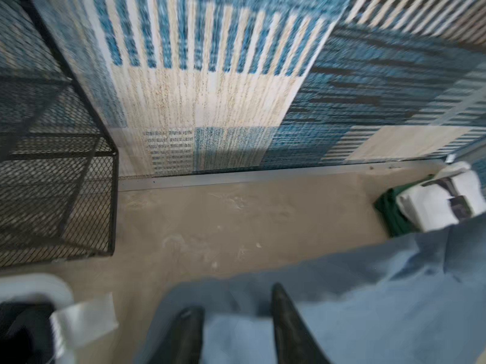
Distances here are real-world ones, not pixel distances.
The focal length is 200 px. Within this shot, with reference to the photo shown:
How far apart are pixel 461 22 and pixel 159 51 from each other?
323mm

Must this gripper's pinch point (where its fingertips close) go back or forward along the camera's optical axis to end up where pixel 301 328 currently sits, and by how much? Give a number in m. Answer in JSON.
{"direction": "back", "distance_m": 0.028}

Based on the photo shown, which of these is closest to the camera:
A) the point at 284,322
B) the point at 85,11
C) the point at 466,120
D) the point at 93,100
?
the point at 284,322

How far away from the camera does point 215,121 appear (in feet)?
0.93

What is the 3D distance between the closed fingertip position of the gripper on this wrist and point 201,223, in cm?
24.9

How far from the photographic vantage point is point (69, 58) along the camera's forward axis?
0.570ft

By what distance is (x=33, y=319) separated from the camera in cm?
16.1

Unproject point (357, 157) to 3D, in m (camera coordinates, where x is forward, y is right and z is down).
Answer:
(0.476, 0.264, -0.053)

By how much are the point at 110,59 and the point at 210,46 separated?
0.09 metres

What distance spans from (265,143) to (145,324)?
30.3cm

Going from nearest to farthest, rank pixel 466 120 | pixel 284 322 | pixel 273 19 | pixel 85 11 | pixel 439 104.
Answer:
pixel 284 322, pixel 85 11, pixel 273 19, pixel 439 104, pixel 466 120

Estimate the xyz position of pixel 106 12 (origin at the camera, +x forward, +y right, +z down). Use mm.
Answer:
(151, -106, -123)

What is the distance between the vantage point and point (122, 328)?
0.854ft

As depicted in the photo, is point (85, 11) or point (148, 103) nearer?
point (85, 11)

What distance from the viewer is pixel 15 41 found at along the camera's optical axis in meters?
0.15

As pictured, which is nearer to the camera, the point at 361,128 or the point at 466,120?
the point at 361,128

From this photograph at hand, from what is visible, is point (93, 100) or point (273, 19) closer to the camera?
point (273, 19)

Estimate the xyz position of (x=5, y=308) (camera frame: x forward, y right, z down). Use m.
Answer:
(0.169, -0.200, 0.100)

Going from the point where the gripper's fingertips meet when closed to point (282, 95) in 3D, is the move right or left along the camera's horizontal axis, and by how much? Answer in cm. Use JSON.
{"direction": "right", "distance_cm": 5.4}

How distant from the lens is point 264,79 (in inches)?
9.40

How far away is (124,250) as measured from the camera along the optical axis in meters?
0.29

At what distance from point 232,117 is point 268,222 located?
18.2 centimetres

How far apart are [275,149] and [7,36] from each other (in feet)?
1.09

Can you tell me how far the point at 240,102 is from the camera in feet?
0.86

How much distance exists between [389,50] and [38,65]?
35.0 centimetres

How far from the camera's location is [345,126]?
0.36m

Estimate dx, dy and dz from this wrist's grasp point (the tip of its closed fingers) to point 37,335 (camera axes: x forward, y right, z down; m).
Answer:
(0.062, -0.157, 0.064)
